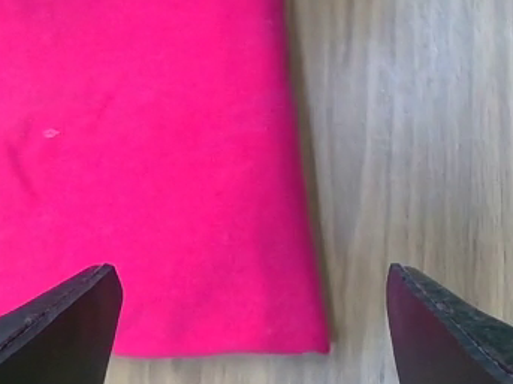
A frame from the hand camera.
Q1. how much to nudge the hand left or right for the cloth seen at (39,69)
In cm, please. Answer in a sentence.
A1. Measured sideways from the fingers, the position of the cloth seen at (39,69) is 10.2 cm to the left.

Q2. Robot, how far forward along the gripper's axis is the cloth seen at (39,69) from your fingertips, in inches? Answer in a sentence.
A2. In the pointing direction, the distance still to close between the jaws and the cloth seen at (39,69) is 5.5 in.

